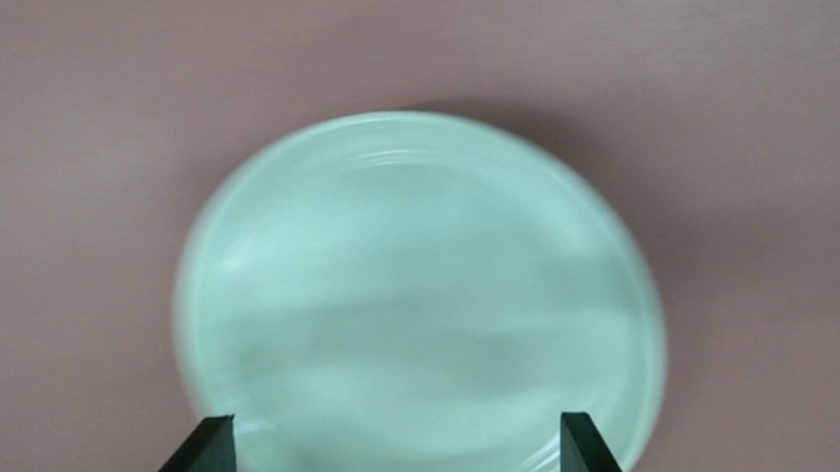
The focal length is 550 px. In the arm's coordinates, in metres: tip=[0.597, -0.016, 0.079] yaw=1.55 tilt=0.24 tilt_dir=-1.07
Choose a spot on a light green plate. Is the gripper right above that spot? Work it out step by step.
Light green plate: at (407, 287)
Going straight down, the gripper lands at: (444, 318)
Gap right in the image: about -0.016 m
Gap up in the image: about 0.014 m
Image right, in the arm's axes = (cos(yaw), sin(yaw)) = (cos(1.55), sin(1.55)) = (0.021, 1.000)
Image up, in the arm's axes = (-sin(yaw), cos(yaw)) = (-1.000, 0.021)
Move = gap right * image right + gap up * image up = -0.016 * (0.021, 1.000) + 0.014 * (-1.000, 0.021) = (-0.014, -0.016) m
New position = tip + move = (0.597, -0.016) + (-0.014, -0.016) = (0.583, -0.032) m
Distance to move = sqrt((-0.014)^2 + (-0.016)^2) = 0.021 m
Lined up (within 0.02 m)? 0.021 >= 0.02, so no
